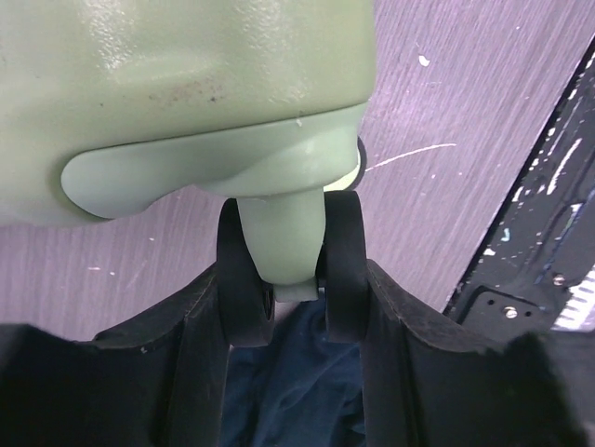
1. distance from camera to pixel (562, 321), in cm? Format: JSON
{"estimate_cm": 35.6}
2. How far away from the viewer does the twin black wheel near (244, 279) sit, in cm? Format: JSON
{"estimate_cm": 11.1}
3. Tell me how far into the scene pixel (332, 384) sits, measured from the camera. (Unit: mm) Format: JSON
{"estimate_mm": 328}
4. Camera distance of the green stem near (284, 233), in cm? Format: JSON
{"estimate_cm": 10.2}
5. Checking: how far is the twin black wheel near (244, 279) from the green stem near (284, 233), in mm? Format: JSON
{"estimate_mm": 21}
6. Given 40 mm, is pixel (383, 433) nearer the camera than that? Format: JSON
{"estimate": false}
